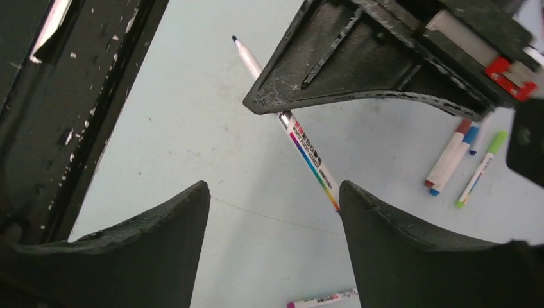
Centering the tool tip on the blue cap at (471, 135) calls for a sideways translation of 291 mm to the right.
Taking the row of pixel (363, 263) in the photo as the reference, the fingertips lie above it.
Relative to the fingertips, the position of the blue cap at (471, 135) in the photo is higher.
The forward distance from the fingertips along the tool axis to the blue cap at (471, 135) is 196 mm.
